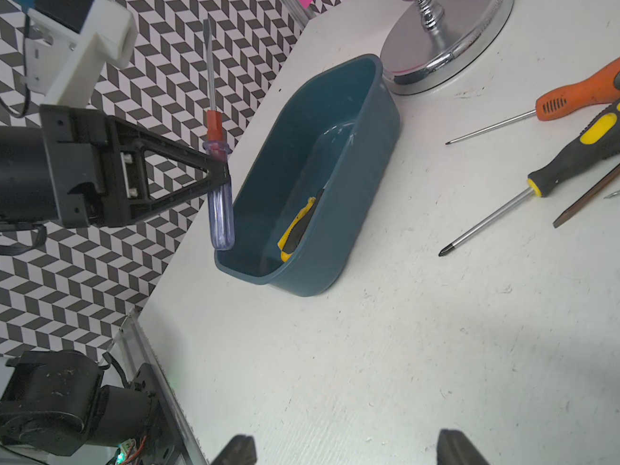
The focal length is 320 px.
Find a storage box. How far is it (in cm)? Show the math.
Position in the image: (319, 250)
Edge pixels: (268, 284), (366, 54)
Size in pixels = sqrt((366 - 268)^2 + (284 - 54)^2) = 250 px
True size ≈ 22.9 cm
Distance = focal length * true size / size in pixels = 320 * 22.9 / 250 = 29.3 cm
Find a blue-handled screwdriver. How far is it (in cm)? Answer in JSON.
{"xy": [221, 221], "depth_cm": 26.6}
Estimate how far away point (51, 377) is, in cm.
31.3
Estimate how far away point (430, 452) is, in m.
0.189
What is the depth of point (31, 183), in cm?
19.1
